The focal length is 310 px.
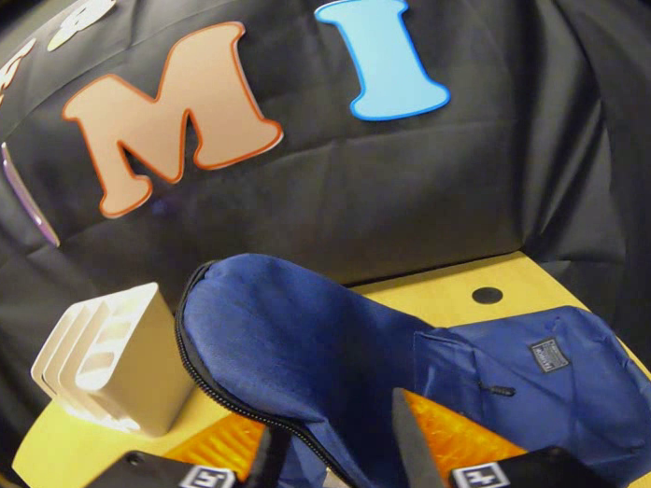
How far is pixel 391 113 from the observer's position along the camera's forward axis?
38.5cm

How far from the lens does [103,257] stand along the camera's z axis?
0.486 metres

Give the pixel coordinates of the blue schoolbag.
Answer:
[533, 383]

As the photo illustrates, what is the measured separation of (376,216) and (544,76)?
17.23 inches

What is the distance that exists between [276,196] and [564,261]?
2.096 feet

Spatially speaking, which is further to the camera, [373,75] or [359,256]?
[359,256]

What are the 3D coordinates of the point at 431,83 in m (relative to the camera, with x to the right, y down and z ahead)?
(0.147, -0.272, 0.358)

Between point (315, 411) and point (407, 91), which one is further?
point (407, 91)

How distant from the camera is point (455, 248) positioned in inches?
20.04

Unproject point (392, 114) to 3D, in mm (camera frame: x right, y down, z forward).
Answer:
(93, -216, 387)

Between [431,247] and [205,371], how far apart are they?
0.470 metres

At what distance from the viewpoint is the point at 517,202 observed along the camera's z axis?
45.9 centimetres

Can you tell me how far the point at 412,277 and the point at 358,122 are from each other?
35.2 centimetres

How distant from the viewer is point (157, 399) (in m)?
0.320

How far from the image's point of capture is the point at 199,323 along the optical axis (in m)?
0.115

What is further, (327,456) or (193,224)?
(193,224)

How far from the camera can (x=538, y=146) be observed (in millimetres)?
401

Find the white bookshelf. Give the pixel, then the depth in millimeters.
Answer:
(122,364), 287 millimeters

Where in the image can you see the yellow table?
[57,457]

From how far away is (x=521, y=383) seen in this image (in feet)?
0.632
